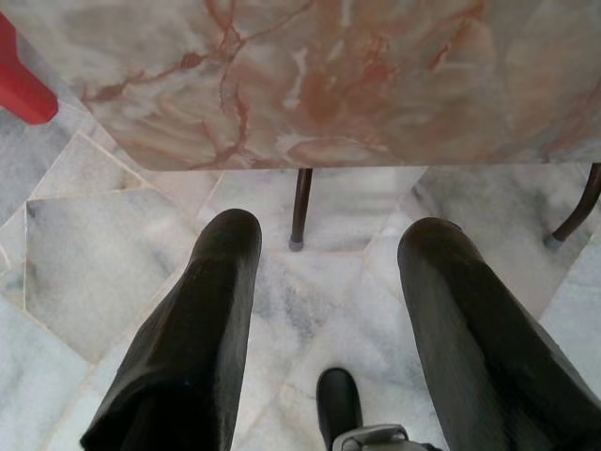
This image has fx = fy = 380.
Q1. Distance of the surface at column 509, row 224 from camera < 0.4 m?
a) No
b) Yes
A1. a

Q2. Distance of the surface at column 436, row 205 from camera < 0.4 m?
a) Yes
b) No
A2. b

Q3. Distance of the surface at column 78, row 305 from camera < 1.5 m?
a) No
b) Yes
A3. b

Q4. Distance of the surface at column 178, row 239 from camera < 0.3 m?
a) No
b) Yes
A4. a

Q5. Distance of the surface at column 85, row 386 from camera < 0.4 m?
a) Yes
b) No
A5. b

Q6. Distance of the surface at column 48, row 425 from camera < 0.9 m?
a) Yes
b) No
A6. a

